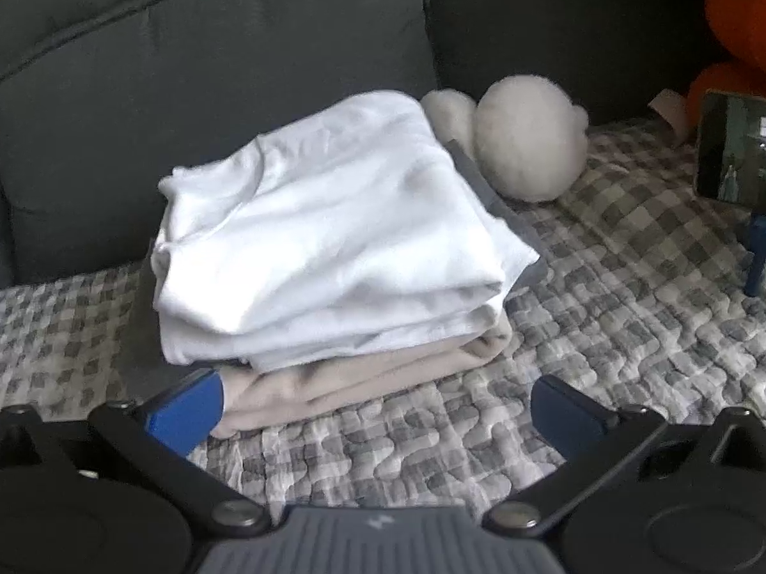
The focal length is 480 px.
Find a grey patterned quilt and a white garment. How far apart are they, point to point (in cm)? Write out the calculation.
Grey patterned quilt: pixel (641, 312), depth ≈ 27.7 cm
White garment: pixel (339, 237), depth ≈ 23.5 cm
Difference in the image plane ≈ 19.7 cm
Depth difference = 27.7 - 23.5 = 4.2 cm
Total distance = sqrt(difference in the image plane^2 + depth difference^2) = sqrt(19.7^2 + 4.2^2) = 20.1 cm
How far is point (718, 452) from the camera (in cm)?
6.3
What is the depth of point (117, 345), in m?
0.37
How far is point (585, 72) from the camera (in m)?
0.46
